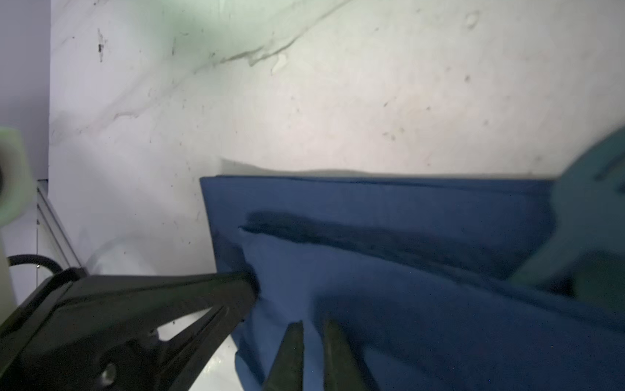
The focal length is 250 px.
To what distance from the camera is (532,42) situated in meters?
0.068

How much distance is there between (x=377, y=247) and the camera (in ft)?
0.310

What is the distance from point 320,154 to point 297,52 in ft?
0.145

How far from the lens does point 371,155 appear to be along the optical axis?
0.095 meters

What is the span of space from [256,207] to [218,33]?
9.4 cm

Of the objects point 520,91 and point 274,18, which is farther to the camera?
point 274,18

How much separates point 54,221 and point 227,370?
1.323 feet

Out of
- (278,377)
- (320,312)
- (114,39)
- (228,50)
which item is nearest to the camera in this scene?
(278,377)

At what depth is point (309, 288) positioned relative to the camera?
4.30 inches

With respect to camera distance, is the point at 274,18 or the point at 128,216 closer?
the point at 274,18

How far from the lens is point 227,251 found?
14.4 cm

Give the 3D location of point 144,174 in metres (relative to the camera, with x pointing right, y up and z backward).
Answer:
(-0.135, 0.016, -0.197)

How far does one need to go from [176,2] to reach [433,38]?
16.4 cm

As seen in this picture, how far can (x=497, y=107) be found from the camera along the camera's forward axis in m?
0.074

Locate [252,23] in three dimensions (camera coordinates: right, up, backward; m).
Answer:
(-0.030, 0.080, -0.122)

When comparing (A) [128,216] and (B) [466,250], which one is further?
(A) [128,216]

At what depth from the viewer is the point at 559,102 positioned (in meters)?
0.066

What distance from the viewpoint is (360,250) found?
96 mm

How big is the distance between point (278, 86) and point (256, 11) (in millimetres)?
39

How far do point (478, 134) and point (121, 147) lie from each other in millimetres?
265

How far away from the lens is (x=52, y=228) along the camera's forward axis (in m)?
0.380

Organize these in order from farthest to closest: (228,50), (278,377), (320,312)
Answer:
(228,50) > (320,312) > (278,377)

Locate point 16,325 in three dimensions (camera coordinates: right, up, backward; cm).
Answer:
(-12.5, -5.1, -10.3)
